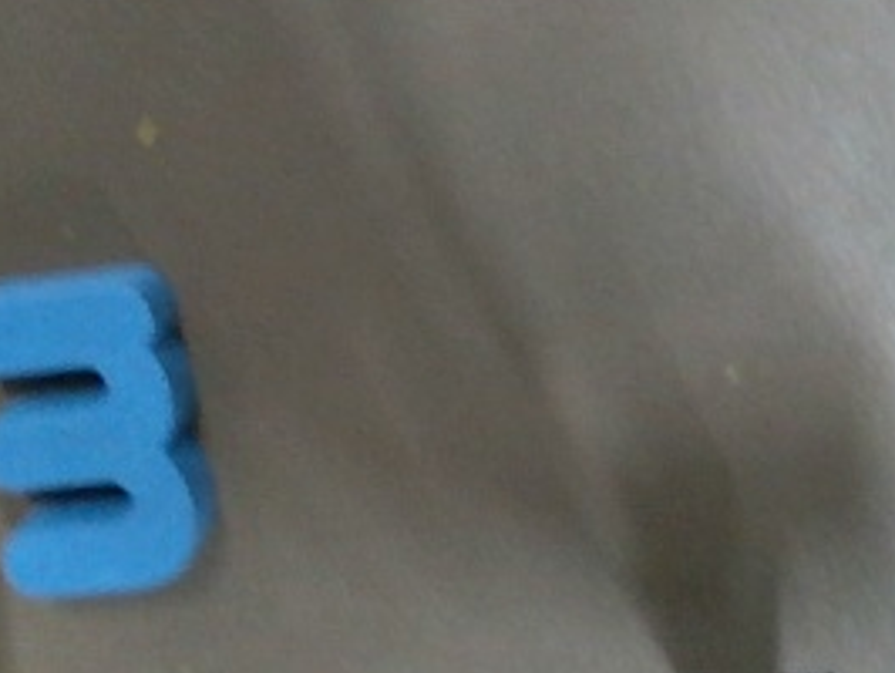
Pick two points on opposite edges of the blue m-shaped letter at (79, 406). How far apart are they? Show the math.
Real span ≈ 3.8 cm
Opposite edges: (49, 273), (123, 595)
Span in the image = √((123 − 49)² + (595 − 273)²) = 330 px
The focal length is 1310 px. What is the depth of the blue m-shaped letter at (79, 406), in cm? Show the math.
Distance = focal length × real span ÷ span in the image = 1310 × 3.8 ÷ 330 = 15.1 cm
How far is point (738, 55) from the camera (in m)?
0.140
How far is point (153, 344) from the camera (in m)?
0.143
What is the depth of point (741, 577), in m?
0.154
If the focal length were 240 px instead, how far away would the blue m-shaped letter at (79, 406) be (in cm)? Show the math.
Distance = focal length × real span ÷ span in the image = 240 × 3.8 ÷ 330 = 2.8 cm
